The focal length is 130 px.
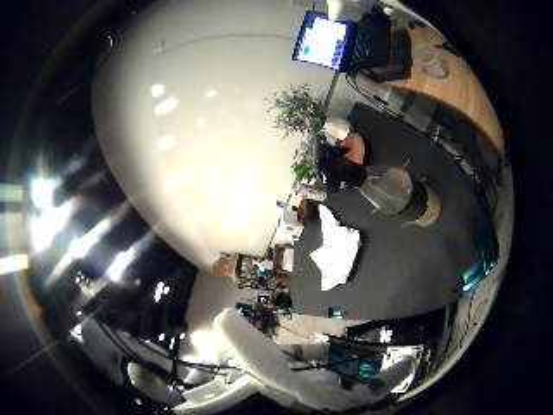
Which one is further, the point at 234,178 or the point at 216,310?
the point at 216,310

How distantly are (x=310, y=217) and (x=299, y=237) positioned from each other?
291 millimetres

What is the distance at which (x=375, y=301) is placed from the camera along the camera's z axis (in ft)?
0.810

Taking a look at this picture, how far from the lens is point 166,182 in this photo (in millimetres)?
1378

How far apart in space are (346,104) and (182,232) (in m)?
3.082

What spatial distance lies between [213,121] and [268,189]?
76.2cm

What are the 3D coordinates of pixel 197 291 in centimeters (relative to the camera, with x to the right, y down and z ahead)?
(-322.6, 359.1, 428.8)

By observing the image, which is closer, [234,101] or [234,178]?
[234,101]

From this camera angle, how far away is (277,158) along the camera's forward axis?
101.6cm

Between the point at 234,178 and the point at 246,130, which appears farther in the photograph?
the point at 234,178

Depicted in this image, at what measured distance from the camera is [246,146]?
3.207 feet

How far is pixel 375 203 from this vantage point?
0.165 metres

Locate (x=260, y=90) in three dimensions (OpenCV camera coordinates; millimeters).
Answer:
(-101, -727, 667)

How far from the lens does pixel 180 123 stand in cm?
86.1

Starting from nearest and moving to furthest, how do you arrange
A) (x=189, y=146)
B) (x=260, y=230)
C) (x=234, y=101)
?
(x=234, y=101)
(x=189, y=146)
(x=260, y=230)

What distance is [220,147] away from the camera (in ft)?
3.321

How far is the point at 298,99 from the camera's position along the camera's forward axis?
0.509m

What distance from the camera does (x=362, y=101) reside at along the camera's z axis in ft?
1.767

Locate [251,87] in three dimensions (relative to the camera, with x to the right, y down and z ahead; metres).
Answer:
(-0.157, -0.755, 0.655)

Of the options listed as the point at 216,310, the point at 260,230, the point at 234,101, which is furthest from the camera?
the point at 216,310

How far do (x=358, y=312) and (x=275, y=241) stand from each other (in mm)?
1657

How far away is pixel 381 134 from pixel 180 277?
19.217 ft

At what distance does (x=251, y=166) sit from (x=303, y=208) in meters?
0.565
